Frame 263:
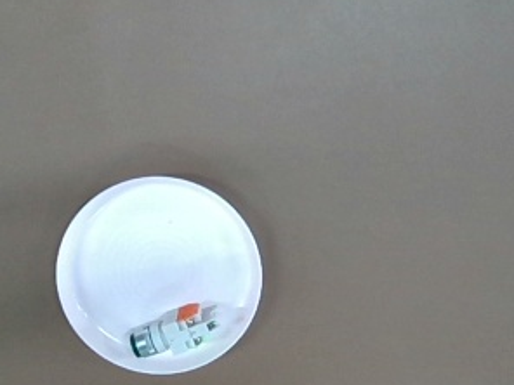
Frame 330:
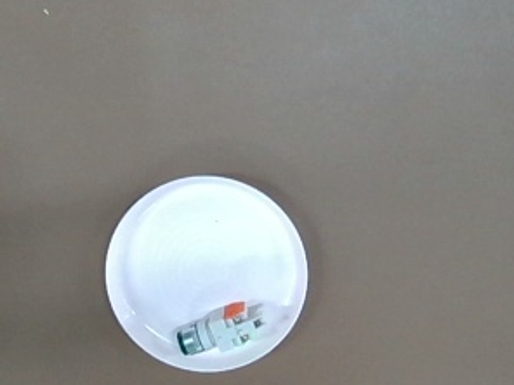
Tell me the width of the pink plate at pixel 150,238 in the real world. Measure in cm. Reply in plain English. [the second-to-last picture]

Close to 18.6 centimetres.

